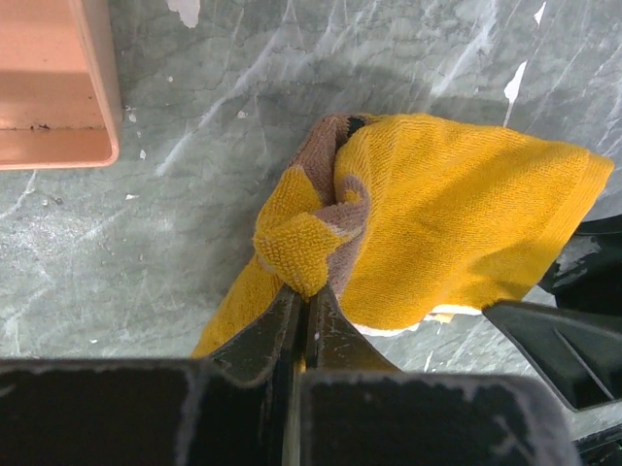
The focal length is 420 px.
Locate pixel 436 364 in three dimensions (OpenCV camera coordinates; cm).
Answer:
(10.3, 10.7, 33.6)

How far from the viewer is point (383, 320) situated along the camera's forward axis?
22.4 cm

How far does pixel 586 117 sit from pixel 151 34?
0.855 ft

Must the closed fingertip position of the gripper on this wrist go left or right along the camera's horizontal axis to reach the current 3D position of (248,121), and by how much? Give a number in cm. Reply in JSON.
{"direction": "left", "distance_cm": 2.9}

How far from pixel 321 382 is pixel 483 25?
229 mm

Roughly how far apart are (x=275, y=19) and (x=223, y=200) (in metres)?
0.09

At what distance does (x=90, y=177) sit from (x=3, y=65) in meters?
0.05

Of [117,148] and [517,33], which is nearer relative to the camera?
[117,148]

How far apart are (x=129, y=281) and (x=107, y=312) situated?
2.1cm

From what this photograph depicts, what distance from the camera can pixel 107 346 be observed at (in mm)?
225

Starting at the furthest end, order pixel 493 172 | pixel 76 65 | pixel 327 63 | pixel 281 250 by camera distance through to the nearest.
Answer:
pixel 493 172, pixel 327 63, pixel 76 65, pixel 281 250

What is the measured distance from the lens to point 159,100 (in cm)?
17.8

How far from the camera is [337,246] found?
0.14 meters

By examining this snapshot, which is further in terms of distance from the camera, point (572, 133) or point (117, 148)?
point (572, 133)

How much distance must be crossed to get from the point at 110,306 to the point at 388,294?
14.3 cm

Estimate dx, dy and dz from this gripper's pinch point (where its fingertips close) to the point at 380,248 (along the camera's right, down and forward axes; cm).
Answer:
(3.7, -1.0, 7.2)

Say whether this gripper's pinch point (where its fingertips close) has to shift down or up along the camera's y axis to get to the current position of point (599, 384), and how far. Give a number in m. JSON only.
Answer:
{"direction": "down", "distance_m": 0.065}

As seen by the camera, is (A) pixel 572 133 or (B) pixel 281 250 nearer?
(B) pixel 281 250

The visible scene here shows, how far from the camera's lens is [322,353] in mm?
80

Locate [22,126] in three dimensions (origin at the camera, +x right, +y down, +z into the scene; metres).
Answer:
(-0.110, -0.041, 0.163)

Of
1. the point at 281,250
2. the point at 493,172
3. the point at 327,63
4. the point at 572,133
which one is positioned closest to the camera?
the point at 281,250

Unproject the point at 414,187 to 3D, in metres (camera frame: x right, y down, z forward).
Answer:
(0.053, -0.023, 0.210)

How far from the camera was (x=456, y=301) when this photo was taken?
24.3 cm

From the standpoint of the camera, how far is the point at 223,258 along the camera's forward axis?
224mm

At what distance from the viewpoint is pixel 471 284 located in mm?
240

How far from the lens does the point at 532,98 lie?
0.24 metres

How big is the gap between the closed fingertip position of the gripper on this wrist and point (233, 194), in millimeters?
80
